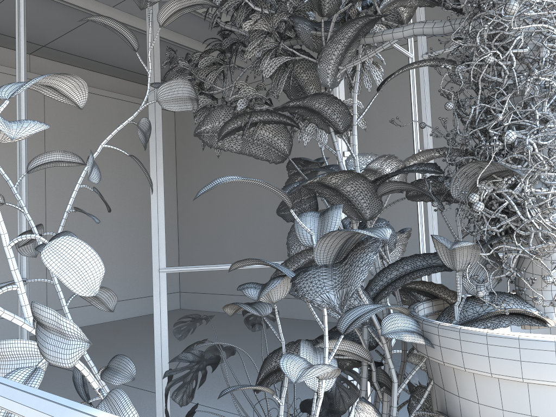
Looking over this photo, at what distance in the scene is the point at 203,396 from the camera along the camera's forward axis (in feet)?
12.9

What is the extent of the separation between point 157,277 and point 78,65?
747cm

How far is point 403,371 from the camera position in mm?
1238

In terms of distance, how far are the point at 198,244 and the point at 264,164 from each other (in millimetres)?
2053

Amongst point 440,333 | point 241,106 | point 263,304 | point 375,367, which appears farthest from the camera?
point 241,106

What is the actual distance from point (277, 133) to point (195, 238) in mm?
7588

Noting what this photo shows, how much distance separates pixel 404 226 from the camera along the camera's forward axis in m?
6.37

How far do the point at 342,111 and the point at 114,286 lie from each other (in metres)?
7.49

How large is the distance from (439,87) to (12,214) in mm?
6076

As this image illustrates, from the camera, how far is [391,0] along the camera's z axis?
1.46 meters

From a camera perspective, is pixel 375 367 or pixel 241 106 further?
pixel 241 106

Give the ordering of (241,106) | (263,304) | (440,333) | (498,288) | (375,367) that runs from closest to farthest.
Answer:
(440,333), (263,304), (375,367), (241,106), (498,288)

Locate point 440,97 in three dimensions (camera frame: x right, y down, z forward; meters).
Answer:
(2.06, -1.41, 6.11)

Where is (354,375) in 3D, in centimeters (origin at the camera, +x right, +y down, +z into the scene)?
(23, 51, 147)

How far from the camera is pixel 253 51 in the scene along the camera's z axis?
1311mm

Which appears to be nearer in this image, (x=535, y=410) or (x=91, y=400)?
(x=535, y=410)

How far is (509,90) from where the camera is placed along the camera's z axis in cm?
100

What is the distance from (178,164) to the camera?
919cm

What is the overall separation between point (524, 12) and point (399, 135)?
5.73 m

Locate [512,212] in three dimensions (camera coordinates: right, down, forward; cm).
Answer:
(49, 1, 101)

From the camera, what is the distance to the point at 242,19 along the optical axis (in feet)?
5.03

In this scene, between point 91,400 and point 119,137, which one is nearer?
point 91,400

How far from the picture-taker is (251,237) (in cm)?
803
